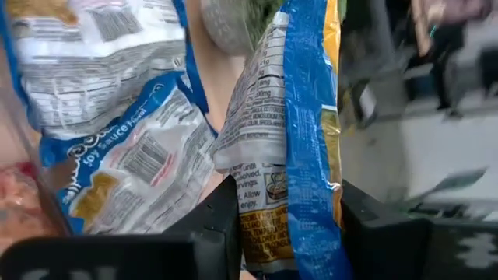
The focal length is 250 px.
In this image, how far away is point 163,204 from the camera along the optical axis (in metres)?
0.184

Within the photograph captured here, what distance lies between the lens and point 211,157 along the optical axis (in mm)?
222

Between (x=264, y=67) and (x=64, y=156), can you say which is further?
(x=64, y=156)

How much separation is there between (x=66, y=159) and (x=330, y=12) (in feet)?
0.525

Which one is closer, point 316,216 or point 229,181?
point 316,216

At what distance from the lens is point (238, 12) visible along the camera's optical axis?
253 mm

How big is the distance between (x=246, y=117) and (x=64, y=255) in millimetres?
60

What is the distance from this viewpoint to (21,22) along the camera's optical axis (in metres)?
0.138

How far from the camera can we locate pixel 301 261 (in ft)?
0.216

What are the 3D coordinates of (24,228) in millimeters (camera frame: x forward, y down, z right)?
(131, 46, -118)

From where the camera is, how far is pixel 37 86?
143mm

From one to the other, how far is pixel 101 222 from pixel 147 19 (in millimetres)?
138

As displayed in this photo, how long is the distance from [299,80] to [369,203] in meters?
0.042

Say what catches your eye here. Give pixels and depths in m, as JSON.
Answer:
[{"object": "blue-and-white noodle packet", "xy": [268, 132], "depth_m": 0.078}]

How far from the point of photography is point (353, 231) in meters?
0.063

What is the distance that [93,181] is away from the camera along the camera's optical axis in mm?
150

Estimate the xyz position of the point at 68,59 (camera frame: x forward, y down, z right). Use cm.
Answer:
(14.8, -4.8, -10.7)

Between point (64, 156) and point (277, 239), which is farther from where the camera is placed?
point (64, 156)
